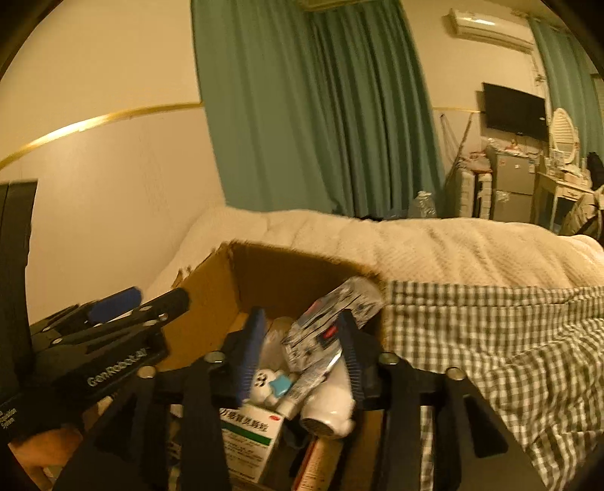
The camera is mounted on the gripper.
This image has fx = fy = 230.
Pixel (363, 301) lies at roughly 235 mm from the camera.
Between pixel (413, 222) and pixel (388, 273), the greater distance from the camera belongs to pixel (413, 222).
Depth-wise, of pixel (239, 379) and pixel (304, 102), the nearer is pixel (239, 379).
The estimated depth of pixel (138, 139) from the camera is 521 mm.
In camera coordinates, pixel (280, 115) has a depth of 1224 mm.
